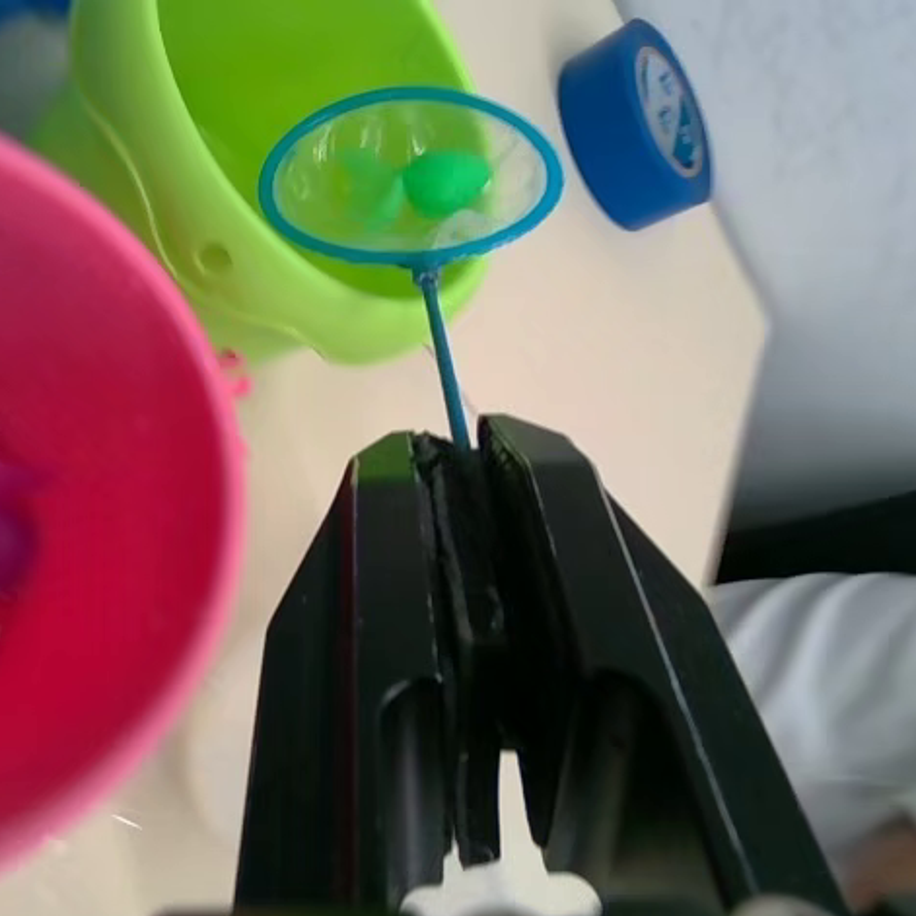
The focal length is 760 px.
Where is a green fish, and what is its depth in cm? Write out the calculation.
Pixel: (442, 183)
Edge pixels: (410, 197), (485, 160)
Apparent span = √((485 − 410)² + (197 − 160)²) = 84 px
True span ≈ 2.1 cm
Distance = focal length × true span / apparent span = 760 × 2.1 / 84 = 19.0 cm
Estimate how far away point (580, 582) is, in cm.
6.1
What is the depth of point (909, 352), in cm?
70.1
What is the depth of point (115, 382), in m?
0.154
